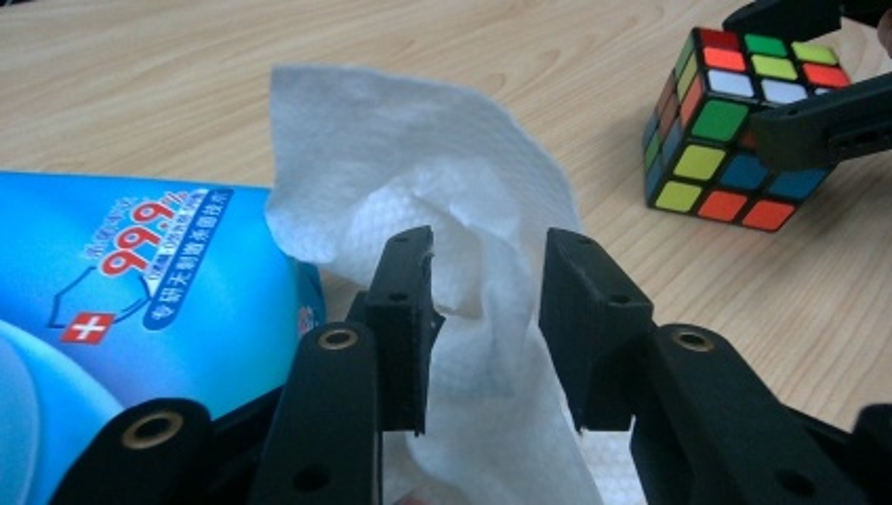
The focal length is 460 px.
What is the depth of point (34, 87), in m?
0.241
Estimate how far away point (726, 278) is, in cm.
17.8
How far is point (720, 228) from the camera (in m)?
0.196
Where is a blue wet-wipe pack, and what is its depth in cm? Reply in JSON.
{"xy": [116, 306], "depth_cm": 8.7}
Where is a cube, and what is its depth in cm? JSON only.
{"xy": [737, 127], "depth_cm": 16.4}
